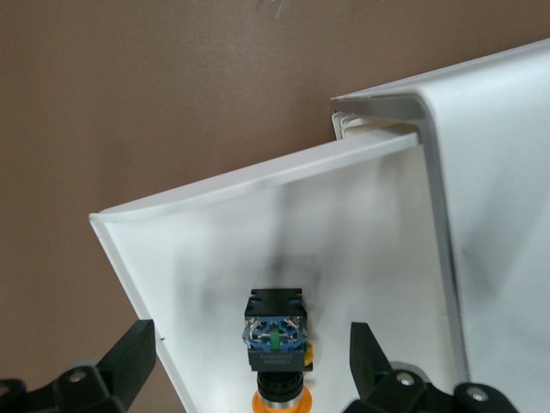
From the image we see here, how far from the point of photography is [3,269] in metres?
0.451

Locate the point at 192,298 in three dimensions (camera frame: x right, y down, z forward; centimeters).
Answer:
(-5.6, 6.0, 22.0)

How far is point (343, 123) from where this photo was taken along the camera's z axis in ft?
0.950

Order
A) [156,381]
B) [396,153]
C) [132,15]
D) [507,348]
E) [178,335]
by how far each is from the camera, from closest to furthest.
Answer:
1. [507,348]
2. [396,153]
3. [178,335]
4. [132,15]
5. [156,381]

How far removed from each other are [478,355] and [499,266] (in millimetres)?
39

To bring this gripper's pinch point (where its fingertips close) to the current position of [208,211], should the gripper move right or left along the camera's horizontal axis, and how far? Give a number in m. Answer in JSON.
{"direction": "left", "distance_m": 0.030}

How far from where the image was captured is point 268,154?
0.394 m

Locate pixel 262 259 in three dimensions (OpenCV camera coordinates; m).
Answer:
(-0.009, 0.032, 0.208)

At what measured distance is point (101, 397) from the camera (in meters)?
0.097

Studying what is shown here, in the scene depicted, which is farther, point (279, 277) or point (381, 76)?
point (381, 76)

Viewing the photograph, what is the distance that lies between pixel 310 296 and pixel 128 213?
0.121m

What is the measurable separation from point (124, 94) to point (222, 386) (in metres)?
0.322

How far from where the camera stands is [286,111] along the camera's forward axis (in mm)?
378

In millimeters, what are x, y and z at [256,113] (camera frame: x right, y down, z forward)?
(-24, -108, 380)

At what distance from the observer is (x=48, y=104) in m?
0.382

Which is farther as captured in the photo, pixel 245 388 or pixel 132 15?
pixel 132 15

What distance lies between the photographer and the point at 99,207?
0.420m

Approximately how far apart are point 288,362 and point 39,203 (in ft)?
1.296

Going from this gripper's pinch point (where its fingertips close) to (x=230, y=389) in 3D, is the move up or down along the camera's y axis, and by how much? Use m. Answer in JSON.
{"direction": "down", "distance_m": 0.075}

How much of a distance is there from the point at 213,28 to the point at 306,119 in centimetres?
13.8

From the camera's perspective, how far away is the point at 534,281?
12.2 cm

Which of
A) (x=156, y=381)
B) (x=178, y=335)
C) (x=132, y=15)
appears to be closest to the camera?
(x=178, y=335)

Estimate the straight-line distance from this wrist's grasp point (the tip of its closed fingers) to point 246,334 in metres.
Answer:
0.031

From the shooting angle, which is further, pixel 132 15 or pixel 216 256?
pixel 132 15

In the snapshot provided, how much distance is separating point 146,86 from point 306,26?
0.618 feet

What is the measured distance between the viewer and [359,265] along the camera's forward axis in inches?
8.02

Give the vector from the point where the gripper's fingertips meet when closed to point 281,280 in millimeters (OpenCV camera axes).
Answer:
(14, -13, 48)
